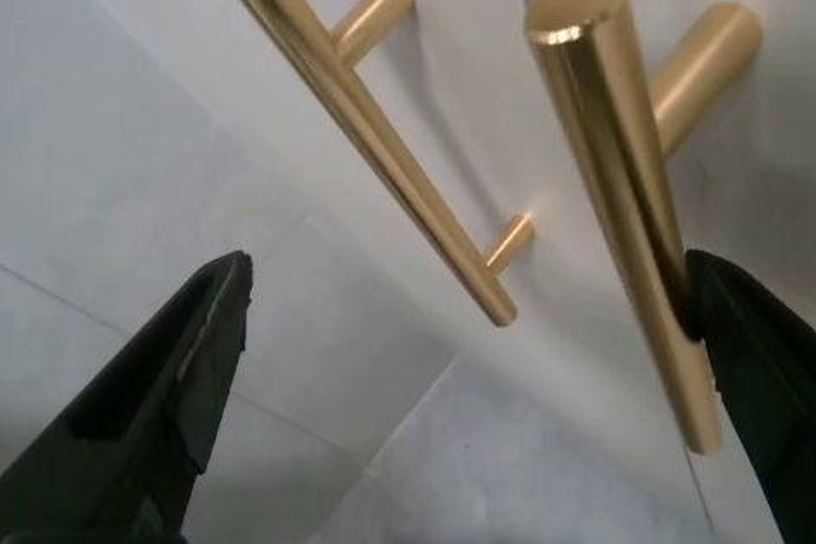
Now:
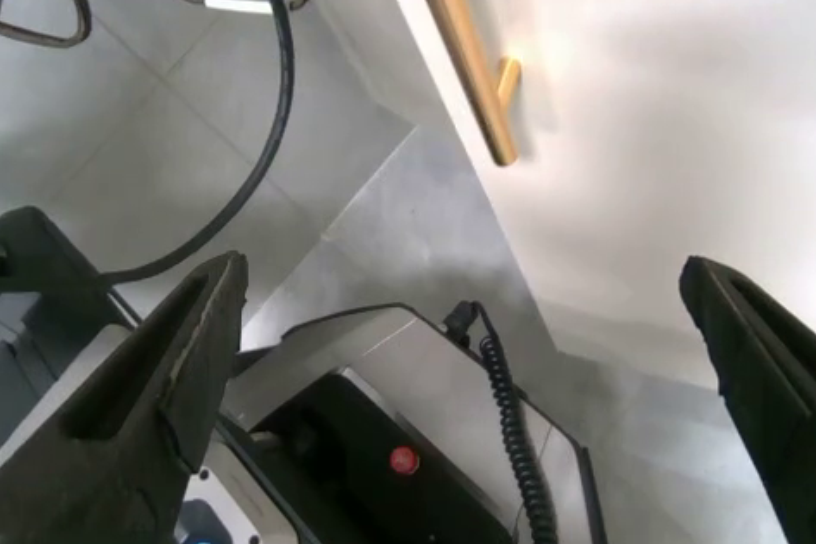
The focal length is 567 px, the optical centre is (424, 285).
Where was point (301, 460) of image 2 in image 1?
out of view
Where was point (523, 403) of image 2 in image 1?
out of view
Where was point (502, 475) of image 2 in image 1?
out of view
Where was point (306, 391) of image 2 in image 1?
out of view
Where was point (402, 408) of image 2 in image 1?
out of view
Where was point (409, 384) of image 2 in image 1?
out of view
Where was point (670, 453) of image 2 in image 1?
out of view
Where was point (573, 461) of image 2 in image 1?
out of view
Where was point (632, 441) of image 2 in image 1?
out of view
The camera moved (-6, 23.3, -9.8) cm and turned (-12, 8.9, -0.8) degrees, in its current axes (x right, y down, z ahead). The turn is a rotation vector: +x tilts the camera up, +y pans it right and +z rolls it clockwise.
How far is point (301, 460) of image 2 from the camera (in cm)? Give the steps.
Same point in image 1: out of view, so can't triangulate
Depth ≈ 71.0 cm
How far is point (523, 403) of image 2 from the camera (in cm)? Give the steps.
Same point in image 1: out of view, so can't triangulate
Depth ≈ 70.0 cm
